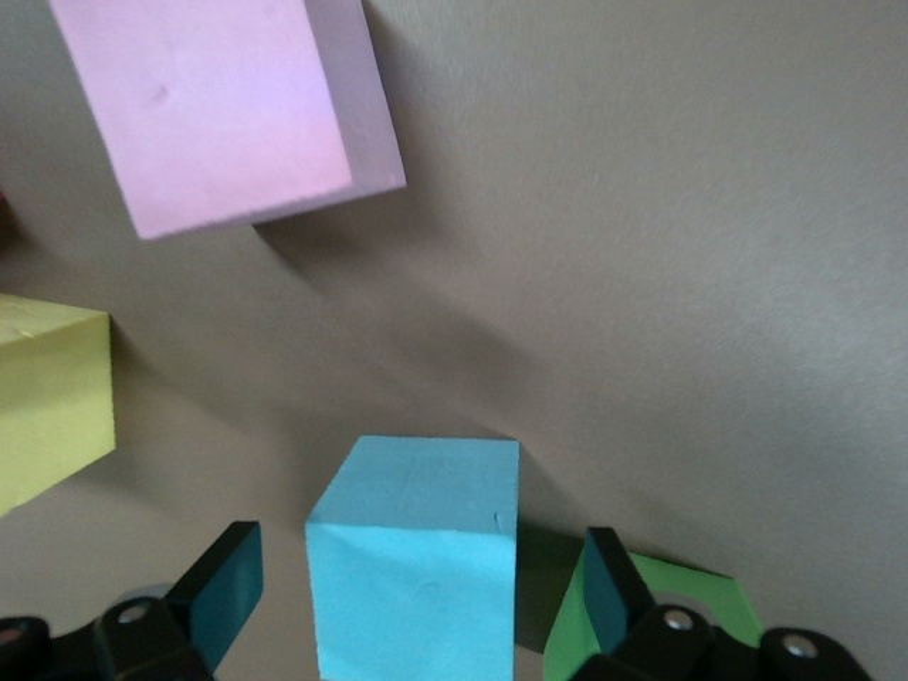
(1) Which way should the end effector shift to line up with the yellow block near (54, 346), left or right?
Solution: left
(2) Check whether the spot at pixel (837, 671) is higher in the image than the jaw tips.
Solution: no
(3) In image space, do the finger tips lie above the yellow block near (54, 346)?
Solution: no
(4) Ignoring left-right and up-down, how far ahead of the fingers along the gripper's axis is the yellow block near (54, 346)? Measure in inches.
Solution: 1.2 in
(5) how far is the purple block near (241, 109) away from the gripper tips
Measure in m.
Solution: 0.129 m
